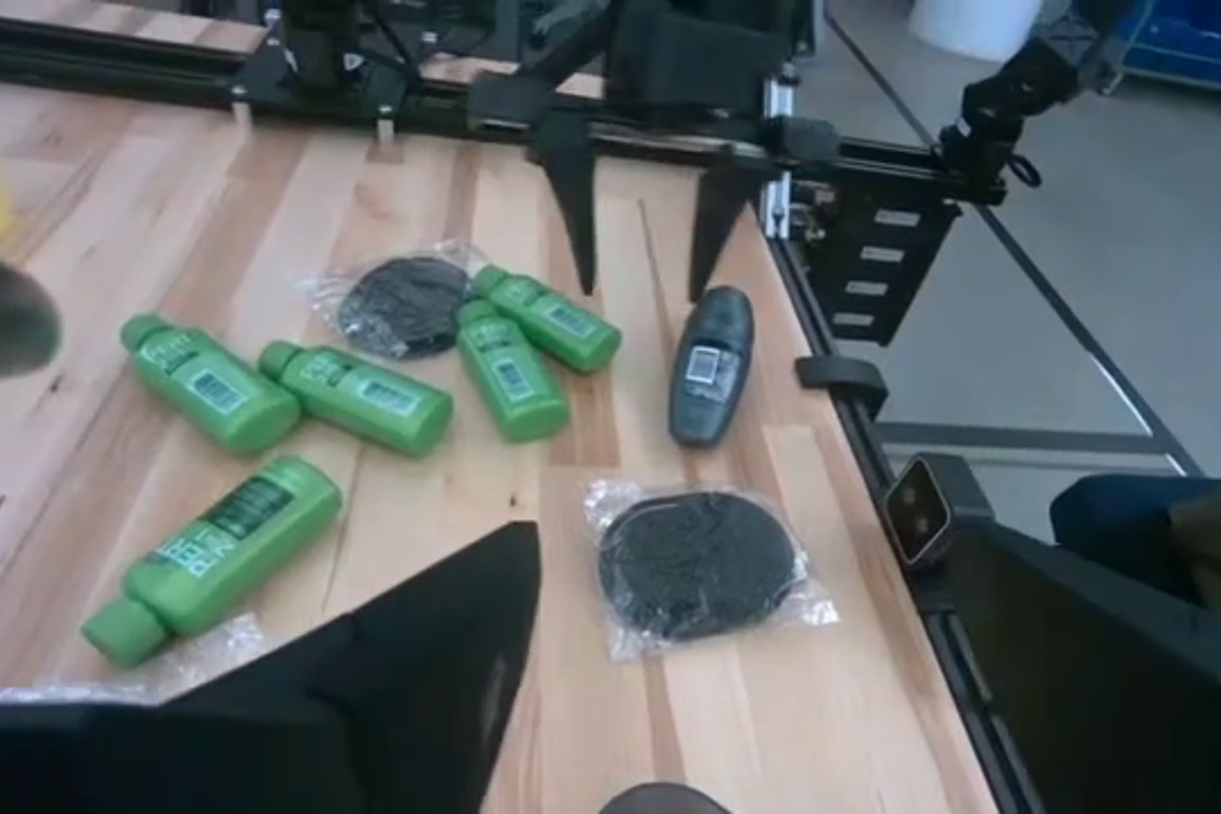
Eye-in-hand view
Operator: Do you know how wide the bright green mini bottle at <518, 387> is? Answer in cm.
Robot: around 3.6 cm
Operator: Need depth of the bright green mini bottle at <518, 387> from the camera. Answer in cm.
Robot: around 39.3 cm
